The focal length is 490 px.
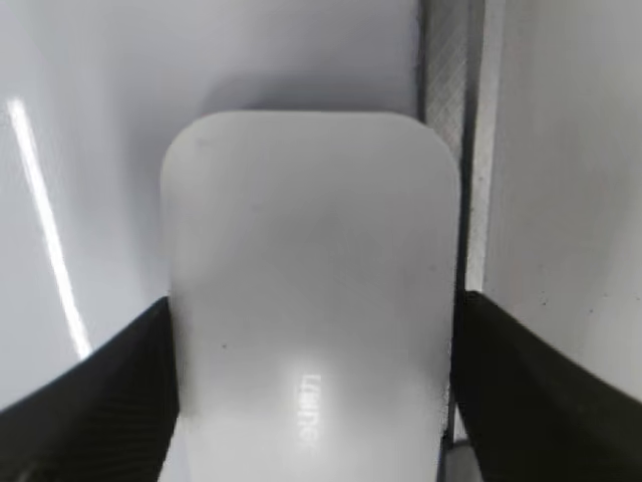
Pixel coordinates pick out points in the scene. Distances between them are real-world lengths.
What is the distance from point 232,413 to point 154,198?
0.196 ft

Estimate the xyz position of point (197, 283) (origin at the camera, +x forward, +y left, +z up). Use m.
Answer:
(0.102, 0.026, -0.013)

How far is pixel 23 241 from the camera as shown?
141 mm

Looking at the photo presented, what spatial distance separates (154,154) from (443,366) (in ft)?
0.290

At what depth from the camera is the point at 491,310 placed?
10.4 cm

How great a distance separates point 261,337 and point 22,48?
9.3 centimetres

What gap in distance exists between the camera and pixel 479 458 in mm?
104

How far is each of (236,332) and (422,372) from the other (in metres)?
0.042

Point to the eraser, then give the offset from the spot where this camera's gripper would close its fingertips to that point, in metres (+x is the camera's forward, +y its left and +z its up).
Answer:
(311,251), offset (-0.020, 0.001, 0.020)

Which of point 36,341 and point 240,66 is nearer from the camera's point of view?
point 240,66

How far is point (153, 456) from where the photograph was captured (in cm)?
9.9

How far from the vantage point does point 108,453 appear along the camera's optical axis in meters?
0.079

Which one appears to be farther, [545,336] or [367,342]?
[545,336]

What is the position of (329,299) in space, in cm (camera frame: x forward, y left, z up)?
(10.3, -0.1, -1.6)

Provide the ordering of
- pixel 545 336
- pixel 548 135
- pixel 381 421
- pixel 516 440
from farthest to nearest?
1. pixel 545 336
2. pixel 548 135
3. pixel 381 421
4. pixel 516 440

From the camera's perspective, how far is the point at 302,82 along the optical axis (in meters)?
0.116

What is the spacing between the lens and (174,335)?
10.9cm

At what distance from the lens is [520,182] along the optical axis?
0.138 m
